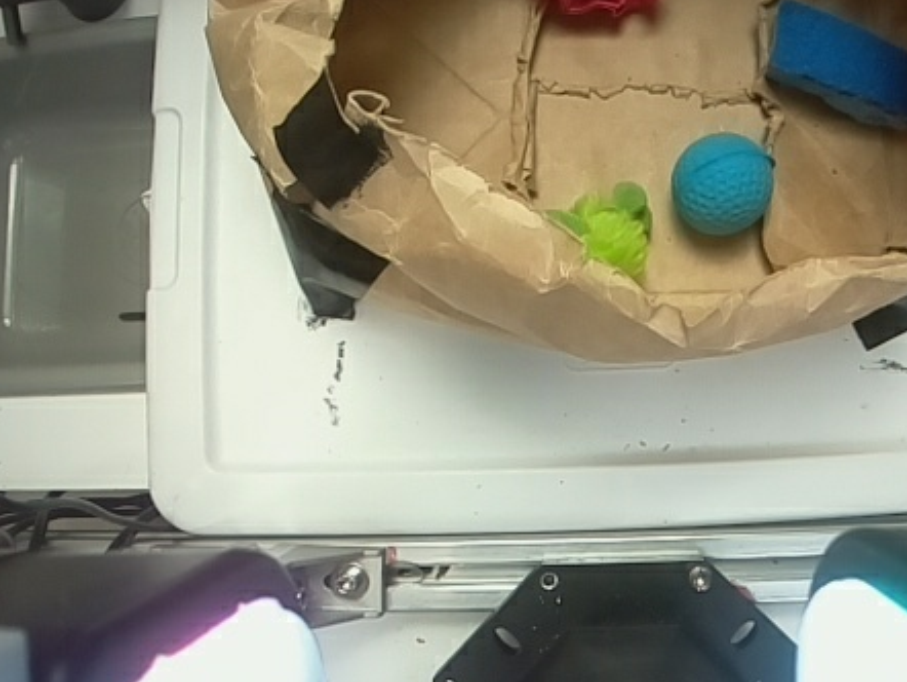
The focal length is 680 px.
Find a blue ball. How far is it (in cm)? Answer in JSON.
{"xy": [723, 169], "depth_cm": 25.8}
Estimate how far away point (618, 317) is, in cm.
17.3
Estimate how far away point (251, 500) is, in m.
0.290
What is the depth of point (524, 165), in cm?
29.4
